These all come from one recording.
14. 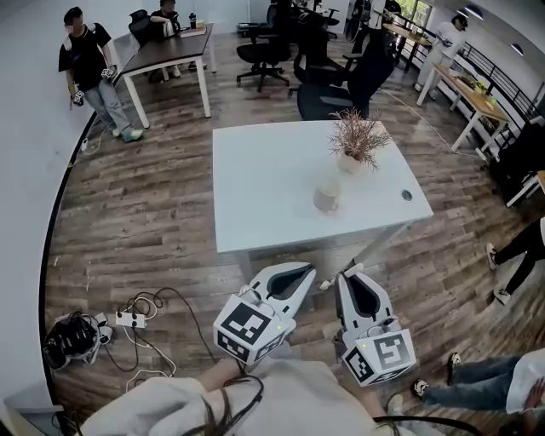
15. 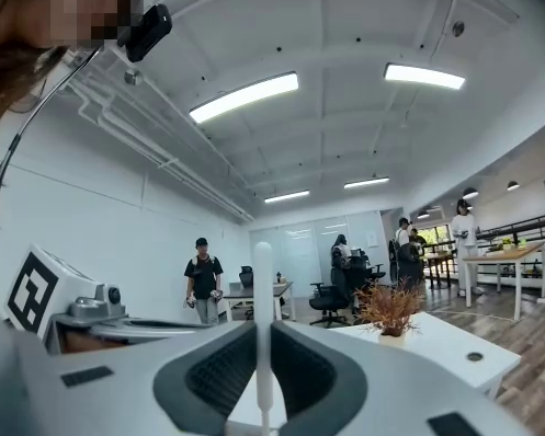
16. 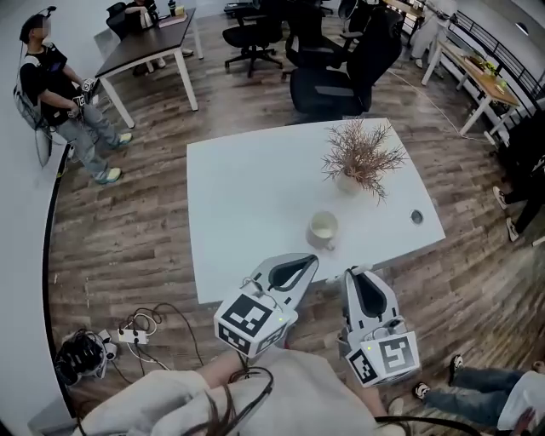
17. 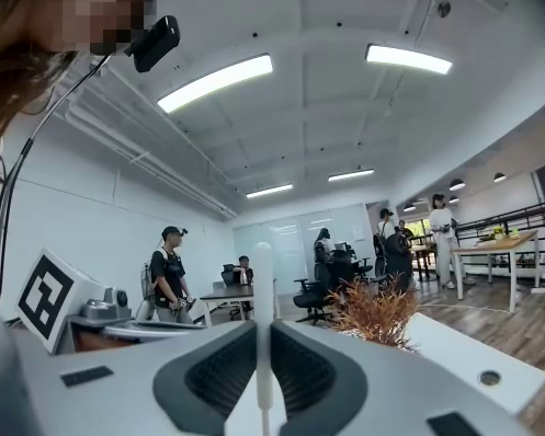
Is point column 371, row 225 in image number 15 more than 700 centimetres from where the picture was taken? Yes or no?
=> no
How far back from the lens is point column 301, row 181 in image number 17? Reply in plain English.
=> I'd say 540 centimetres.
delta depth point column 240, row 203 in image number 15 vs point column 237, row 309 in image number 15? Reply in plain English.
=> The gap is 127 centimetres.
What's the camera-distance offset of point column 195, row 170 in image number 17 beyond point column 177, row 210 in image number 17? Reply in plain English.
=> by 56 centimetres
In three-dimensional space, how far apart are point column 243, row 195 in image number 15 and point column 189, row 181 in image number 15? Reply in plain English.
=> Around 241 centimetres, point to point.
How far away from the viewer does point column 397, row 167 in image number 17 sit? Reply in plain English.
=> That's 420 centimetres.
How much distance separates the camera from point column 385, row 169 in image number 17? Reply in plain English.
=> Maybe 502 centimetres.
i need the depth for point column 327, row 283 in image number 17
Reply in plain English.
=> 198 centimetres from the camera.
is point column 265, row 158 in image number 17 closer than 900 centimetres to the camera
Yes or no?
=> yes
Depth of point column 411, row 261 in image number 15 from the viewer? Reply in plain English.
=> Somewhere near 108 centimetres.
